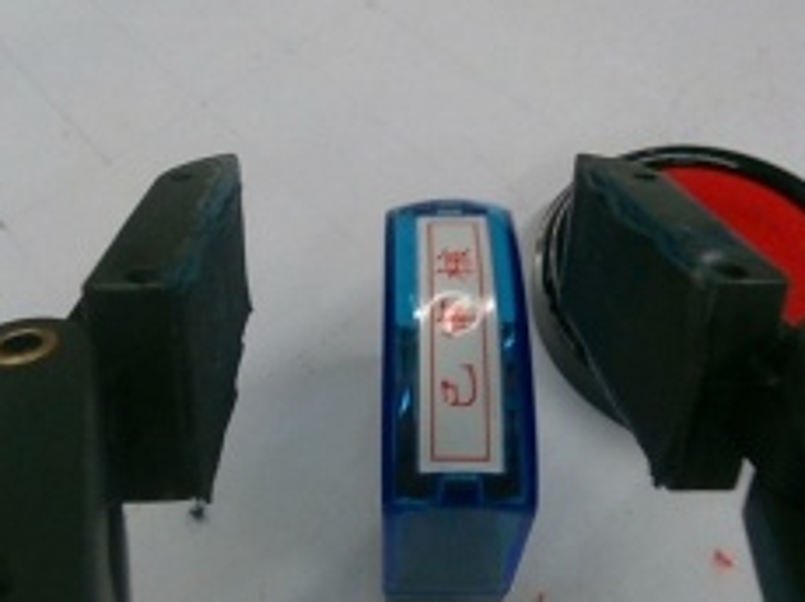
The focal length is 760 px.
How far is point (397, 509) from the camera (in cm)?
9.3
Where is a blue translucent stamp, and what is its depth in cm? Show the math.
Position in the image: (456, 369)
Opposite edges: (383, 400), (533, 400)
Apparent span = 533 - 383 = 150 px
Real span ≈ 1.9 cm
Distance from the camera = focal length * real span / apparent span = 760 * 1.9 / 150 = 9.6 cm
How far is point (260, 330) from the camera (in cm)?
16.7
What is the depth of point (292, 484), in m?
0.148
